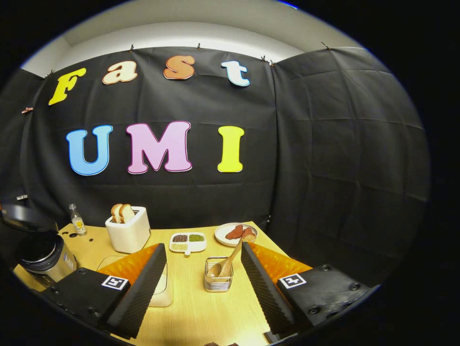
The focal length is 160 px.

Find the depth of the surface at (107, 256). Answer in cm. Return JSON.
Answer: {"answer_cm": 37.7}
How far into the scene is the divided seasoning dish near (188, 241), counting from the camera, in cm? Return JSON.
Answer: {"answer_cm": 58.9}
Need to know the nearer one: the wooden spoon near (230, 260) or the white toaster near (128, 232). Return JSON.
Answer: {"answer": "wooden spoon"}
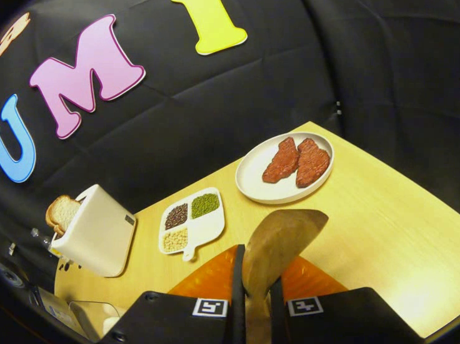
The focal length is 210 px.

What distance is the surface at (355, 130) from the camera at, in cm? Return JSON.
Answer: {"answer_cm": 67.6}
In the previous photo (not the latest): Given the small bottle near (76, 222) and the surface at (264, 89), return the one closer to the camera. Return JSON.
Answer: {"answer": "small bottle near (76, 222)"}
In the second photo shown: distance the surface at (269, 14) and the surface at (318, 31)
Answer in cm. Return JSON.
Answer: {"answer_cm": 19.6}
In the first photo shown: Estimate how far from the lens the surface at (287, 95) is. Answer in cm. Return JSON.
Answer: {"answer_cm": 99.4}
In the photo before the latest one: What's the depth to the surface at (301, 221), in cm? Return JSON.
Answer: {"answer_cm": 90.6}
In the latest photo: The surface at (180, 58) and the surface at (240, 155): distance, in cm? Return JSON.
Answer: {"answer_cm": 39.3}
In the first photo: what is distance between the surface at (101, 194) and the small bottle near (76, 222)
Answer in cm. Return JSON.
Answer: {"answer_cm": 25.3}
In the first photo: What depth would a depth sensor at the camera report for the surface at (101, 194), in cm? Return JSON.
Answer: {"answer_cm": 63.2}
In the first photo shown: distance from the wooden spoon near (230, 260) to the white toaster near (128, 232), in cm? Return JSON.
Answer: {"answer_cm": 37.7}
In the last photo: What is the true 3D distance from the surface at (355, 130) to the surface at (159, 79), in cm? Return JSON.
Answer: {"answer_cm": 74.1}
